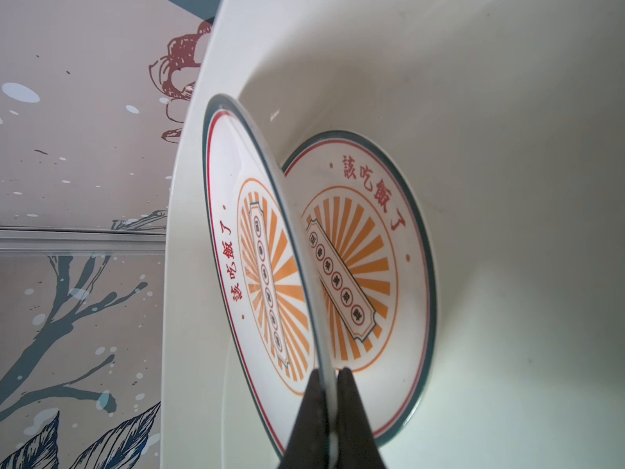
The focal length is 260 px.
The surface at [41, 359] vs the surface at [140, 129]: how much deeper into the scene is the first? Measure in centimetres. Answer: Depth difference is 21.2 centimeters.
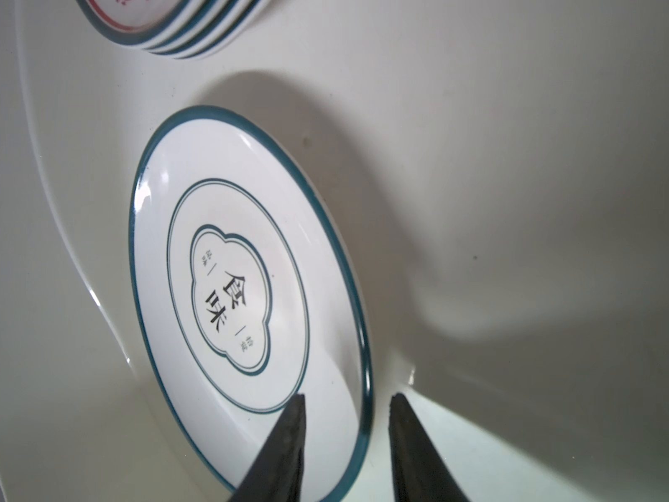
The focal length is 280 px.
The surface at [420, 302] vs the surface at [549, 40]: how much deeper into the scene is the first? Measure in centimetres. Answer: Depth difference is 3.3 centimeters.
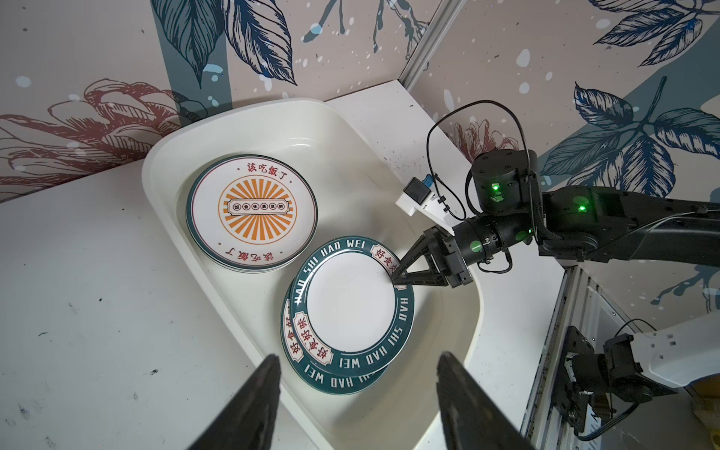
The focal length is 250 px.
The surface at [375, 101] vs the surface at [239, 200]: how much deeper into the scene is the first? Measure in centimetres. Answer: Depth difference is 29.6 centimeters.
